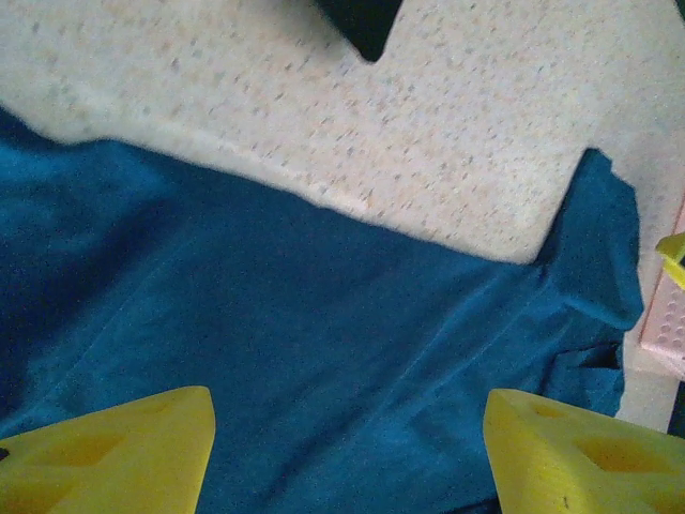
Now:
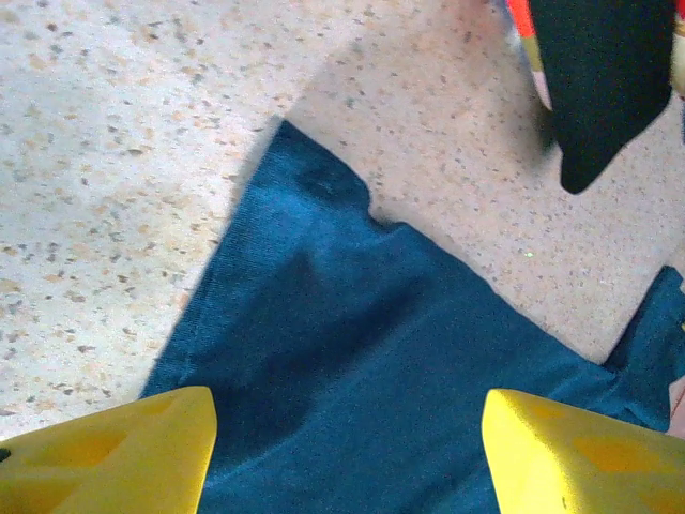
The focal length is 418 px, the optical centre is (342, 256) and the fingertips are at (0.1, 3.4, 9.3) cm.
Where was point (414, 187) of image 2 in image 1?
[136, 97]
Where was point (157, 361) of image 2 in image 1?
out of view
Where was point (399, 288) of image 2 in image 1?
[137, 220]
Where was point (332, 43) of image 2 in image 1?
out of view
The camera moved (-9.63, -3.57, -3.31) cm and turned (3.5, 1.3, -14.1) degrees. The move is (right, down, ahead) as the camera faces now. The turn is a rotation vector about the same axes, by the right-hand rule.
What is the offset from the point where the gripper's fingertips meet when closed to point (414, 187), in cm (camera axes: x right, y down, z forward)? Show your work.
Same point in image 1: (136, 97)
Lens distortion: small
Without the rotation = (136, 97) rotated by (-3.5, -1.3, 14.1) degrees = (171, 78)
Parallax in x = 171 − 414 = -243 px
Pixels from centre = 171 − 342 = -171 px
Depth = (focal length × move right − pixels from centre × move ahead) / parallax = (418 × (-9.63) − (-171) × (-3.31)) / (-243) = (-4025.34 − 566.01) / (-243) = -4591.35 / (-243) = 18.9 cm
Right of the camera = (x − centre x) × depth / focal length = (414 − 342) × 18.9 / 418 = 3.3 cm
Down from the camera = (y − centre y) × depth / focal length = (187 − 256) × 18.9 / 418 = -3.1 cm
From the fingertips = (right, down, depth) − fingertips = (3.3, -3.1, 18.9) − (0.1, 3.4, 9.3) = (3.2, -6.5, 9.6) cm
Between the fingers? no
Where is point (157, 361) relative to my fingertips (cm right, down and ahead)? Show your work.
Same point in image 1: out of view, so can't triangulate
Depth by eye ≈ 13.9 cm
Right of the camera = (x − centre x) × depth / focal length = (157 − 342) × 13.9 / 418 = -6.2 cm
Down from the camera = (y − centre y) × depth / focal length = (361 − 256) × 13.9 / 418 = 3.5 cm
From the fingertips = (right, down, depth) − fingertips = (-6.2, 3.5, 13.9) − (0.1, 3.4, 9.3) = (-6.3, 0.1, 4.6) cm
Between the fingers? no
